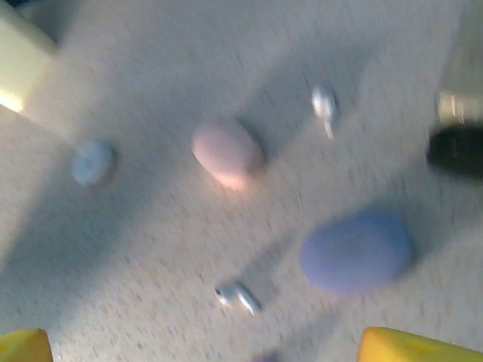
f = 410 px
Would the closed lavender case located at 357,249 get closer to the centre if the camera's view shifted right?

Yes.

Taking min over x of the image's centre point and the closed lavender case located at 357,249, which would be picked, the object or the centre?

The centre.

